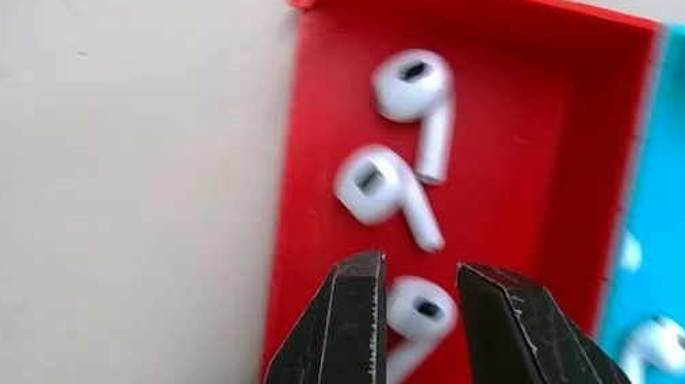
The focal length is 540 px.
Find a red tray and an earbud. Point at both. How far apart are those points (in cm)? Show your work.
Red tray: at (548, 70), depth ≈ 13.6 cm
Earbud: at (413, 84), depth ≈ 12.0 cm
Offset across the image ≈ 3.6 cm
Depth offset = 13.6 − 12.0 = 1.6 cm
Straight-line distance = √(offset across the image² + depth offset²) = √(3.6² + 1.6²) = 3.9 cm
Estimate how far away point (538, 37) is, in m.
0.12
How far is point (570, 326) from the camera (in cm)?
7.4
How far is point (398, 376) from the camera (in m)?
0.14
